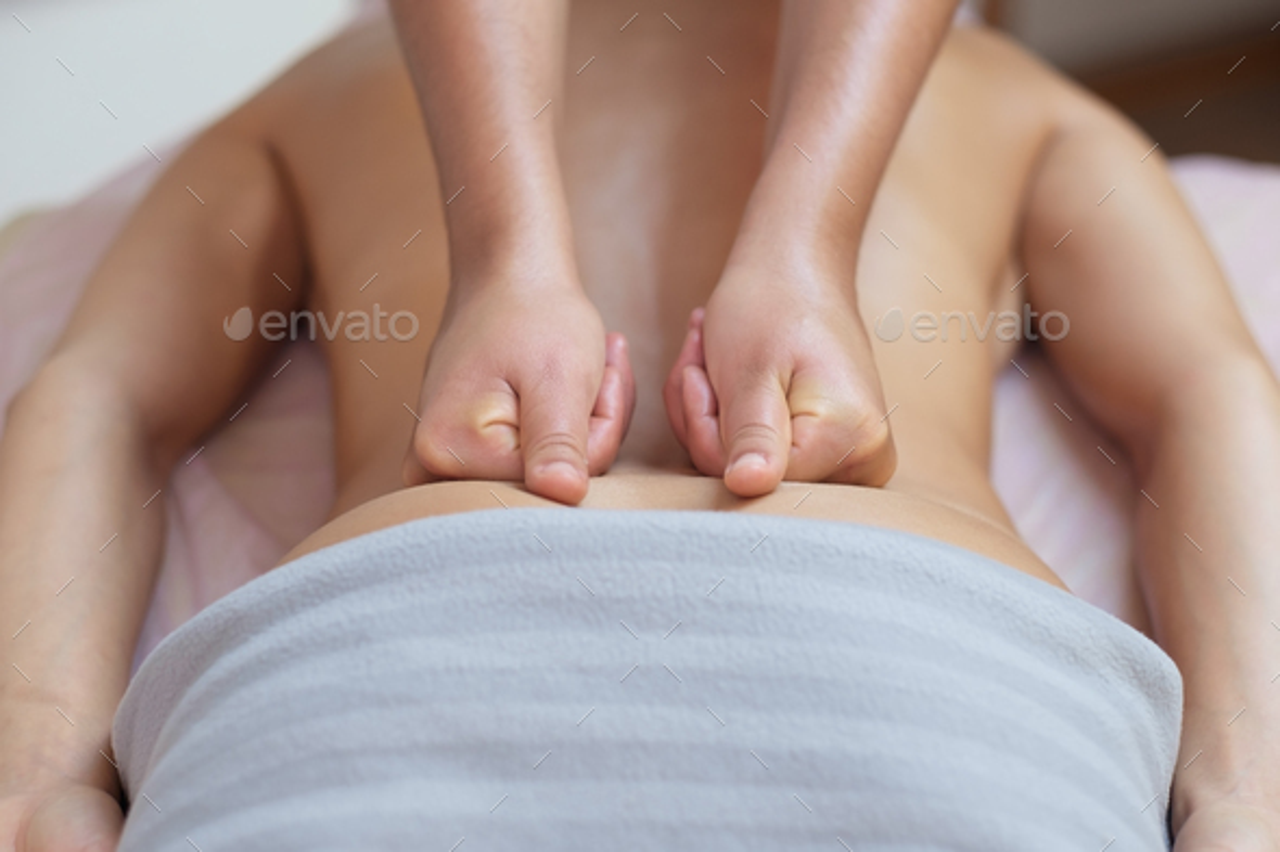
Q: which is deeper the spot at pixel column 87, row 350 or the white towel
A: spot at pixel column 87, row 350
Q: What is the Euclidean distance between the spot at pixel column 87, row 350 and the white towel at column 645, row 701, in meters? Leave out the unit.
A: 0.465
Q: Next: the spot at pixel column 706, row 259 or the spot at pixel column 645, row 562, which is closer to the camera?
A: spot at pixel column 645, row 562
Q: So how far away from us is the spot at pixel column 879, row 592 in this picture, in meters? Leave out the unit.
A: 0.697
